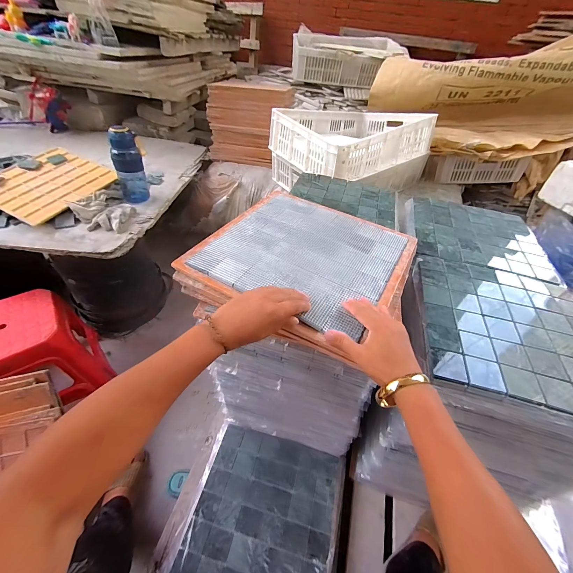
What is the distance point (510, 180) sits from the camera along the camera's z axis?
1.261m

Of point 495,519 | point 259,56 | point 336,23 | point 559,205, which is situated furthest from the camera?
point 259,56

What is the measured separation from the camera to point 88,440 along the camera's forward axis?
0.765 feet

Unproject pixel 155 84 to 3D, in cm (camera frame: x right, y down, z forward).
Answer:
(-56.5, -86.9, 119.1)

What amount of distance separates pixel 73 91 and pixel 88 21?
30.7 cm

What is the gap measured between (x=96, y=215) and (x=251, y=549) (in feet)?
3.195

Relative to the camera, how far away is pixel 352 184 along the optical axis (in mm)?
886

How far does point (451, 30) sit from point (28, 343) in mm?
2784

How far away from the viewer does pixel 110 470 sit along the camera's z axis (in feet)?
0.794

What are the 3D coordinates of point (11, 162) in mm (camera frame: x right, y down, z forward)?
(-907, -408, 912)

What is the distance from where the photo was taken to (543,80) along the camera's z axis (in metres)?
1.000

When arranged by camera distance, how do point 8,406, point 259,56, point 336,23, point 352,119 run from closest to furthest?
point 8,406 < point 352,119 < point 336,23 < point 259,56

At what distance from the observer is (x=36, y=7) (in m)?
0.982

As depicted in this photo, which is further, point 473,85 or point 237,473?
point 473,85

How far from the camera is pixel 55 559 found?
0.201 meters

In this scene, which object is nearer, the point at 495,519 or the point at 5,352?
the point at 495,519

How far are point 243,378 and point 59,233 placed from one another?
709 millimetres

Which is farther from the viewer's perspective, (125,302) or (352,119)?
(352,119)

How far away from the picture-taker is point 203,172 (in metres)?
1.332

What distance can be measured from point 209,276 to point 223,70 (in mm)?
1841

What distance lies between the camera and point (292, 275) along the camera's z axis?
1.549 feet

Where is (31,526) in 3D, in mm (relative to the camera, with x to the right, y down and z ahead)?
(-179, 168, 194)

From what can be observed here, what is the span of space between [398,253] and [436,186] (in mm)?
962
